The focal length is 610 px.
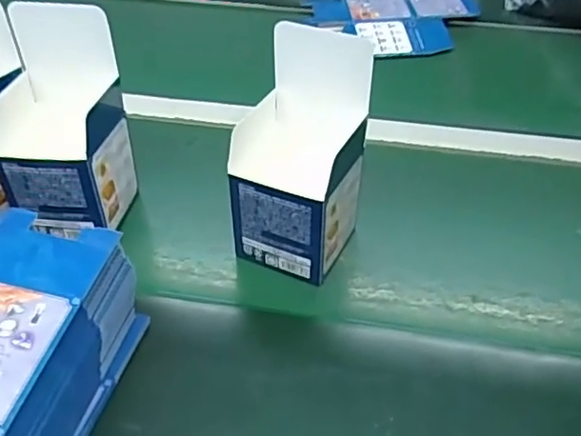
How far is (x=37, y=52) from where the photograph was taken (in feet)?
1.630

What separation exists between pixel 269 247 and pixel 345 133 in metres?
0.118

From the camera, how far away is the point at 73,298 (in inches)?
14.35

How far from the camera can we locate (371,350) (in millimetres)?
459

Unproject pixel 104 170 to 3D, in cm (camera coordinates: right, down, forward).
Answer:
(-15.4, -3.9, 50.7)

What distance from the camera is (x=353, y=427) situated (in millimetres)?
414

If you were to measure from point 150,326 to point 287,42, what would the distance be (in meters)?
0.238

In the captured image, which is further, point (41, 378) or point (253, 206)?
point (253, 206)

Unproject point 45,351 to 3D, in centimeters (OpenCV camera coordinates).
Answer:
(-13.6, 7.4, 34.0)

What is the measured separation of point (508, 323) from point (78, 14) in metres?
0.411

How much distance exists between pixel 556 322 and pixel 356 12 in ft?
1.662

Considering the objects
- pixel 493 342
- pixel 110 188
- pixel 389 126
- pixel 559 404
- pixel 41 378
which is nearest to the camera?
pixel 41 378

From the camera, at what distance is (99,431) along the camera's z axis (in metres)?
0.411

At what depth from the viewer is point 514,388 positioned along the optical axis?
42.9 cm

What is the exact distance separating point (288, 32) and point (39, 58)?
20.9cm

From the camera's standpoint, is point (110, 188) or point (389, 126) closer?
point (110, 188)

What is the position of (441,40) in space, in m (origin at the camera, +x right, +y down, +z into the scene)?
(0.191, -0.224, 0.774)

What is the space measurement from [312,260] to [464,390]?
0.488 ft

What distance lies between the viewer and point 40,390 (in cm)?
33.8

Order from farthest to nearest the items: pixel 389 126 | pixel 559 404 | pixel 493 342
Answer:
pixel 389 126 → pixel 493 342 → pixel 559 404

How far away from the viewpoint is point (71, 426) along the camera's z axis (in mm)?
392

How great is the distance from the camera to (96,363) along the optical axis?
410 mm
